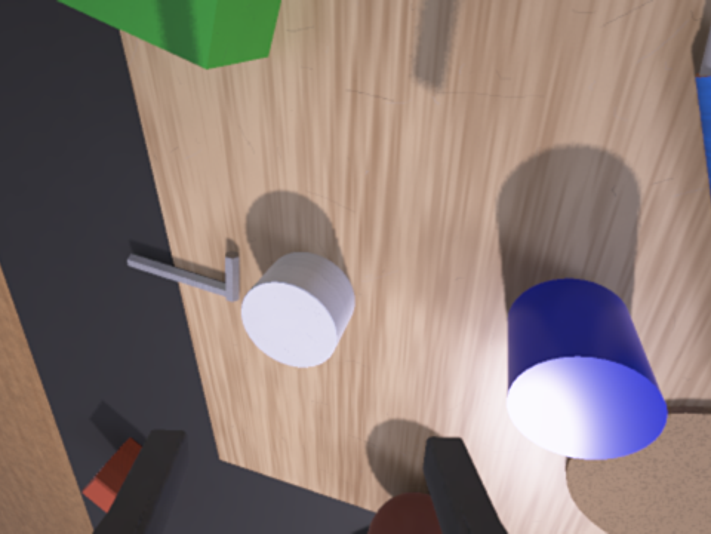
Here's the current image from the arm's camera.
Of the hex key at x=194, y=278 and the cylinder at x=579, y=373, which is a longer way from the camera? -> the hex key
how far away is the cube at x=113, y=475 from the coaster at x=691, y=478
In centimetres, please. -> 35.7 cm
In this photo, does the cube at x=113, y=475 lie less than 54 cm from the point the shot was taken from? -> yes
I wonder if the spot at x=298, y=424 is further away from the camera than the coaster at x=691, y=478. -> yes
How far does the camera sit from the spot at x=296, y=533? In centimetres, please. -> 33.4 cm
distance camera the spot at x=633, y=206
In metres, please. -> 0.156 m
